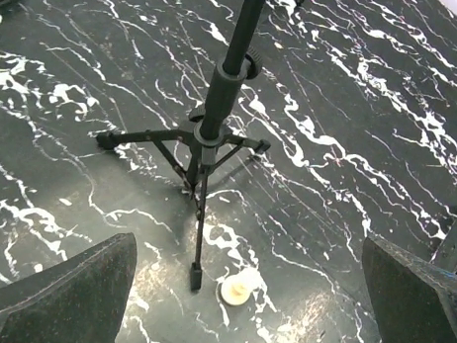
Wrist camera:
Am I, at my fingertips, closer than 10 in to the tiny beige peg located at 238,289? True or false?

true

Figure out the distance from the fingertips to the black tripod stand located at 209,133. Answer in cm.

About 14.7 cm from the black tripod stand located at 209,133.

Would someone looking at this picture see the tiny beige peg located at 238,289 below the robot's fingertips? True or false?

True.

